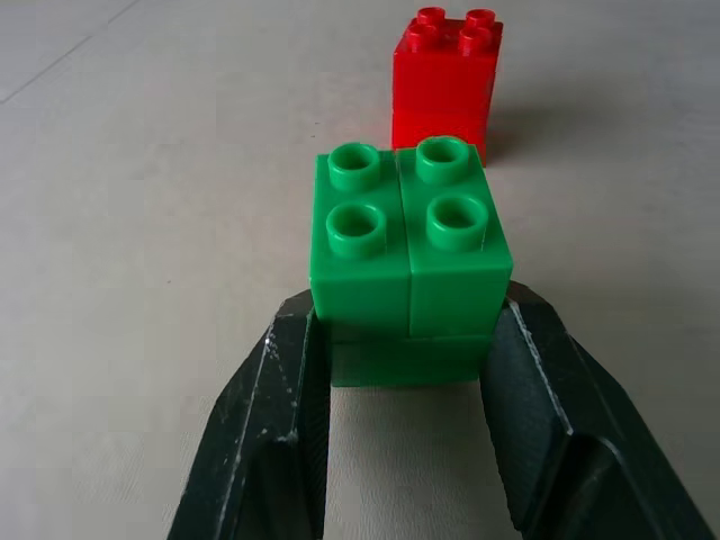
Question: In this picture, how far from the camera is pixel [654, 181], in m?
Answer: 0.143 m

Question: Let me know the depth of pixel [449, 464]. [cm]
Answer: 8.2 cm

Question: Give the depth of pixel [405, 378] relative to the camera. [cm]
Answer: 8.6 cm

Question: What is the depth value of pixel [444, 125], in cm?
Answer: 14.8 cm

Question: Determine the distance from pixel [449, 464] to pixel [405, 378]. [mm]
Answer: 17 mm

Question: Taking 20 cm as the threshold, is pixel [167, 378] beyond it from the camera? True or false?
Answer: false

